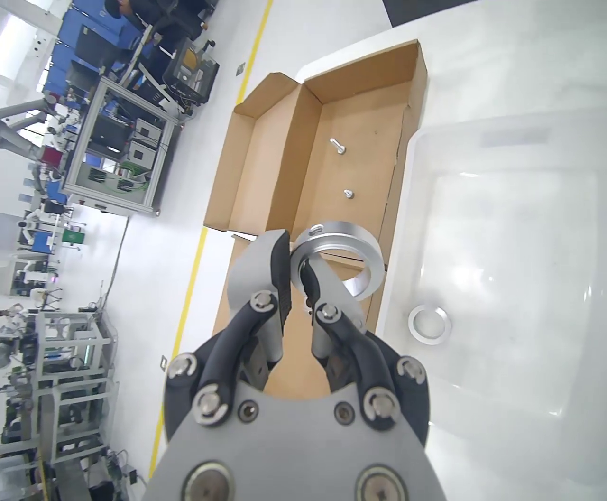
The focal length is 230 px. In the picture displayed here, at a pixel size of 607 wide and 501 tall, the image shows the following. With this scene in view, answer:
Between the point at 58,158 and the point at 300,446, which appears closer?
the point at 300,446

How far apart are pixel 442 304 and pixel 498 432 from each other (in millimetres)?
151

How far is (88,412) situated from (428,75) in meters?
4.979

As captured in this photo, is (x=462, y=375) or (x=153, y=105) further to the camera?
(x=153, y=105)

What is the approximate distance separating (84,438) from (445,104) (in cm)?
503.5

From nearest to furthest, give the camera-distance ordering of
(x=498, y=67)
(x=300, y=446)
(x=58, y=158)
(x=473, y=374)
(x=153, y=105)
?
(x=300, y=446) < (x=473, y=374) < (x=498, y=67) < (x=58, y=158) < (x=153, y=105)

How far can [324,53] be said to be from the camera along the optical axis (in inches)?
59.36

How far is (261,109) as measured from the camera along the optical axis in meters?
0.540

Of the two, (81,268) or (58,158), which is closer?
(58,158)

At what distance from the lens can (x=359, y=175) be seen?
390 mm

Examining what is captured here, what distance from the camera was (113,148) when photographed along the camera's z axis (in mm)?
2734

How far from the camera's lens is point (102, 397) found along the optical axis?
273.4cm

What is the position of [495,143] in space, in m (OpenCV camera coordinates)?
(0.227, -0.125, 0.244)

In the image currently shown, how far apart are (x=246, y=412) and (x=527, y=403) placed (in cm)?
32.7

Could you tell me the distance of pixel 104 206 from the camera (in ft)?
8.339

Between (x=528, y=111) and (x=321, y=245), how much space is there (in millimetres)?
361

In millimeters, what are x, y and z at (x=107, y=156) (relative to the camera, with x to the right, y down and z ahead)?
(-2296, -1179, 2631)

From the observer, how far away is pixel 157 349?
2246 millimetres

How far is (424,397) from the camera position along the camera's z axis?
0.065m

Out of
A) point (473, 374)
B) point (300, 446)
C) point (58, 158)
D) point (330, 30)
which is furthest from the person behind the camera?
point (58, 158)

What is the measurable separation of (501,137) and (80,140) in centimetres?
318.4

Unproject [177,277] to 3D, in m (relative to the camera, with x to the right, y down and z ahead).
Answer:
(-1.165, 0.231, 2.210)

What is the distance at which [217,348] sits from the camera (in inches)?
2.94
